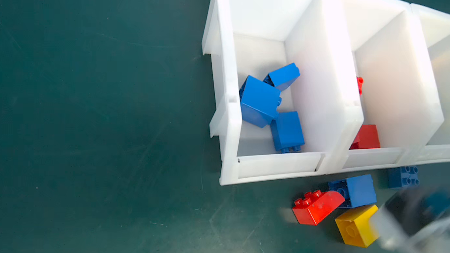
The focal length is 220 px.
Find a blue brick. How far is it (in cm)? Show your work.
Position in the image: (260, 96)
Edges: (249, 122), (267, 84)
Span in pixels = √((267 - 249)² + (122 - 84)²) = 42 px
Real span ≈ 4.2 cm
Distance from the camera = focal length × real span / span in pixels = 220 × 4.2 / 42 = 22.0 cm
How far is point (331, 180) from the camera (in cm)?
27.6
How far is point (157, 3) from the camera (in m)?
0.237
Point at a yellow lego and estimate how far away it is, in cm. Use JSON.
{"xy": [360, 235], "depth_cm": 24.3}
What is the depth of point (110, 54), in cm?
21.2
